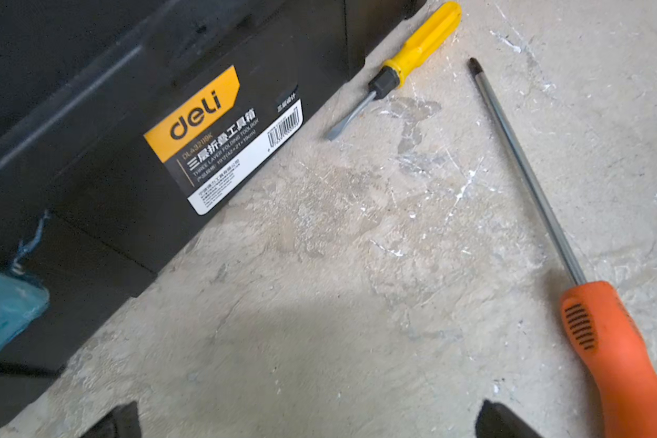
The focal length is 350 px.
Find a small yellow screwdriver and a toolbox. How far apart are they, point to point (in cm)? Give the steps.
Small yellow screwdriver: pixel (436, 30), depth ~ 23.4 cm
Toolbox: pixel (64, 76), depth ~ 11.1 cm
Gap in the image plane ~ 17.8 cm
Depth gap = 23.4 - 11.1 = 12.3 cm
Distance = sqrt(gap in the image plane**2 + depth gap**2) = sqrt(17.8**2 + 12.3**2) = 21.6 cm
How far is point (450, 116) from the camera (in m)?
0.22
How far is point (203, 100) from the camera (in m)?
0.15
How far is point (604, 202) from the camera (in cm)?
18.5
